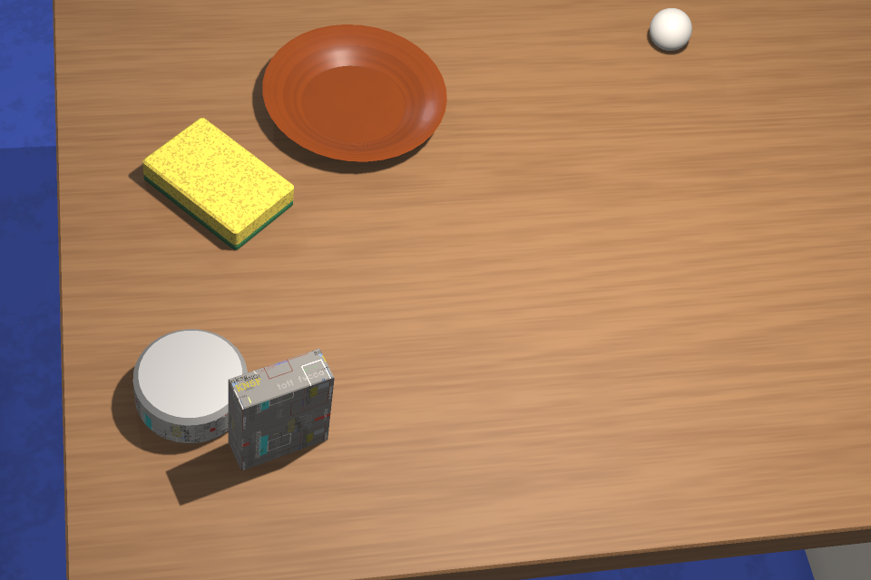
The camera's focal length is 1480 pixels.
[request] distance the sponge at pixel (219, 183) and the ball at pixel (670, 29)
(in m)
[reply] Measured in 3D, the distance from the sponge at pixel (219, 183) to the ball at pixel (670, 29) is 0.46 meters.
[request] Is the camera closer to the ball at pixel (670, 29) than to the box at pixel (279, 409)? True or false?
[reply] false
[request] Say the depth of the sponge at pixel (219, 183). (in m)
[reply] The camera depth at the sponge at pixel (219, 183) is 1.23 meters.
